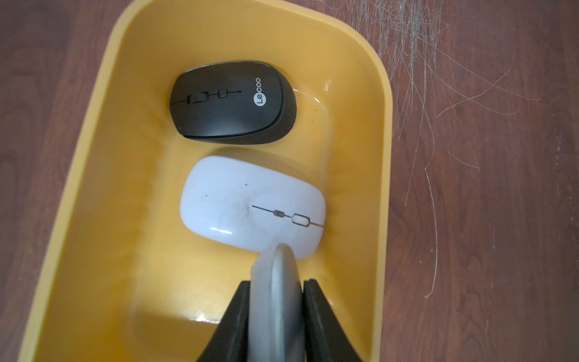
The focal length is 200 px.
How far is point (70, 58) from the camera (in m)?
0.160
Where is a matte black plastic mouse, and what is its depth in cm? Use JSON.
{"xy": [232, 103], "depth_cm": 14.6}
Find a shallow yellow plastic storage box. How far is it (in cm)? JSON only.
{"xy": [103, 157], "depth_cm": 10.6}
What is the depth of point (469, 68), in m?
0.237
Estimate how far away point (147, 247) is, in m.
0.151
